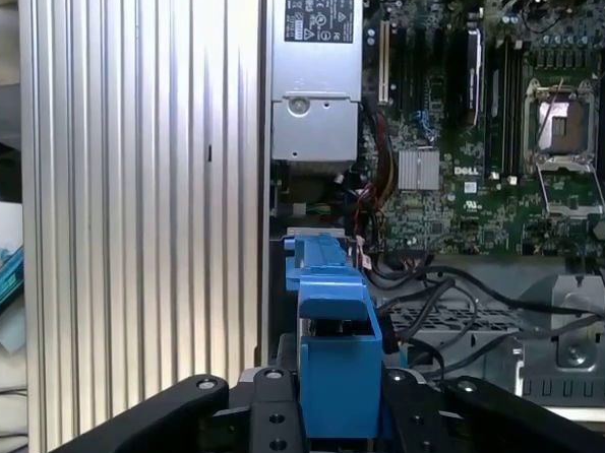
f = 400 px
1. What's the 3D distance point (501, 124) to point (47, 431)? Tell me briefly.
About 24.1 inches apart.
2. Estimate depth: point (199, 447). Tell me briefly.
Around 4.1 inches.
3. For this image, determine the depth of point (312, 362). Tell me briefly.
It's 4.6 inches away.
